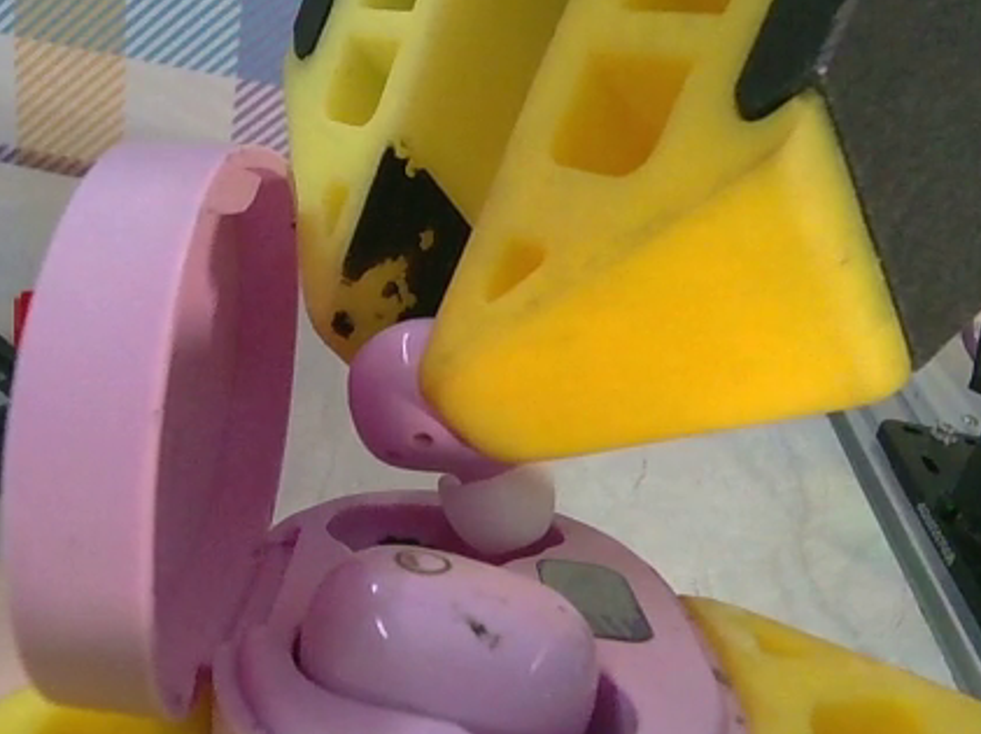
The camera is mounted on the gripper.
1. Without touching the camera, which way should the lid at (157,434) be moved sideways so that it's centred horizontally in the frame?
right
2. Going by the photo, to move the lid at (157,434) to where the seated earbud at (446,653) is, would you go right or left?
right
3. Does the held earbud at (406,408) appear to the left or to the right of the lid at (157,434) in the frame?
right
